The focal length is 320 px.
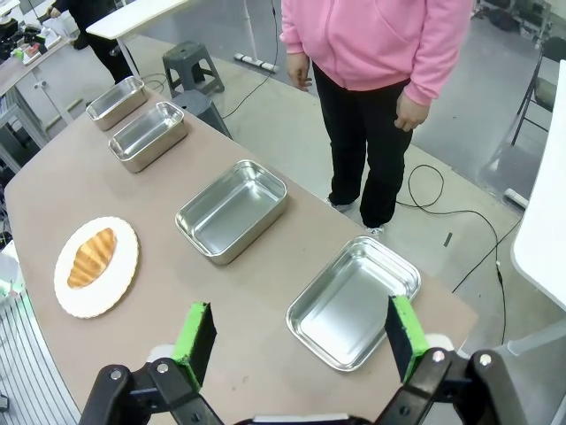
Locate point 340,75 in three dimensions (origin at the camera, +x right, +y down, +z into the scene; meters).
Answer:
(0.151, -0.377, 0.773)

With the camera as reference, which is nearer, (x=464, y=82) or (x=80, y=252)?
(x=80, y=252)

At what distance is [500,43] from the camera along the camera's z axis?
244.9cm

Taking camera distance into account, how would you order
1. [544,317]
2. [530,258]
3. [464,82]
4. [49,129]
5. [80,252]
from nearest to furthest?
[530,258]
[80,252]
[544,317]
[464,82]
[49,129]

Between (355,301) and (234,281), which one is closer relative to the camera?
(355,301)

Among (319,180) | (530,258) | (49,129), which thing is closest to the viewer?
(530,258)

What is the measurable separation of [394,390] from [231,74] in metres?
2.612

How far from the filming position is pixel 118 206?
25.40 inches

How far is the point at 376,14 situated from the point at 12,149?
241.7 centimetres

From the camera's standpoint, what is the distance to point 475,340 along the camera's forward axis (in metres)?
1.171

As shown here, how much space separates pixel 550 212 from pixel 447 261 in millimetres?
940

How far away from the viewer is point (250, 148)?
1.980m

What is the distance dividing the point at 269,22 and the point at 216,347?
3.336 m

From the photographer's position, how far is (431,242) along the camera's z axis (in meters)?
1.459

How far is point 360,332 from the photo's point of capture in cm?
45.0

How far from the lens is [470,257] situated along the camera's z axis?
4.539 feet

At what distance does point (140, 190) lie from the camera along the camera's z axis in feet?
2.171

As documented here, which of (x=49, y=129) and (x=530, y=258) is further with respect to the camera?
(x=49, y=129)

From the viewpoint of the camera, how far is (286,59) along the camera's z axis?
7.995 feet

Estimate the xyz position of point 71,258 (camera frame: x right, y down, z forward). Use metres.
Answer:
(-0.457, 0.086, 0.577)

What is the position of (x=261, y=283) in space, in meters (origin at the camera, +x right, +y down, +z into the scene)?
(-0.037, 0.106, 0.515)

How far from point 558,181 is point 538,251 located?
0.759 ft

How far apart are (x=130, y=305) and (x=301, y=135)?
1.659 m
